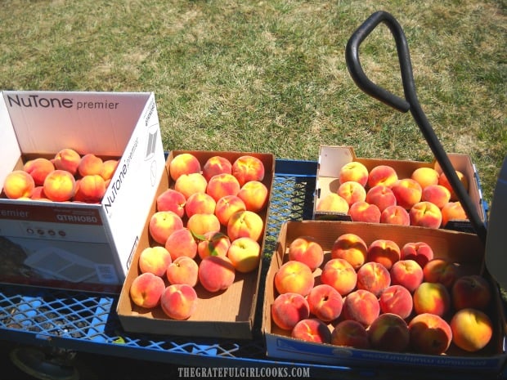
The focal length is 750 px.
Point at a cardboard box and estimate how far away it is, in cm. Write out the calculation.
Pixel: (379, 358)
Edges: (266, 286), (501, 312)
Apparent span = √((501 − 266)² + (312 − 286)²) = 236 px
Real span ≈ 41.1 cm
Depth = focal length × real span / apparent span = 750 × 41.1 / 236 = 130.6 cm
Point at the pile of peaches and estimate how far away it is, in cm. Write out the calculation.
Pixel: (380, 297)
Edges: (274, 283), (485, 311)
Apparent span = √((485 − 274)² + (311 − 283)²) = 213 px
Real span ≈ 38.2 cm
Depth = focal length × real span / apparent span = 750 × 38.2 / 213 = 134.5 cm
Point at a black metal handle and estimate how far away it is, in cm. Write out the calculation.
Pixel: (407, 102)
Edges: (361, 25), (484, 243)
Apparent span = √((484 − 361)² + (243 − 25)²) = 250 px
Real span ≈ 40.5 cm
Depth = focal length × real span / apparent span = 750 × 40.5 / 250 = 121.5 cm
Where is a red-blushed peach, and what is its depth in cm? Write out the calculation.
Pixel: (471, 329)
Edges: (459, 310), (482, 347)
Apparent span = √((482 − 459)² + (347 − 310)²) = 44 px
Real span ≈ 7.6 cm
Depth = focal length × real span / apparent span = 750 × 7.6 / 44 = 129.5 cm
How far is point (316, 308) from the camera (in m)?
1.349
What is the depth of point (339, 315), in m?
1.353
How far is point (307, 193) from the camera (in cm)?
167.6
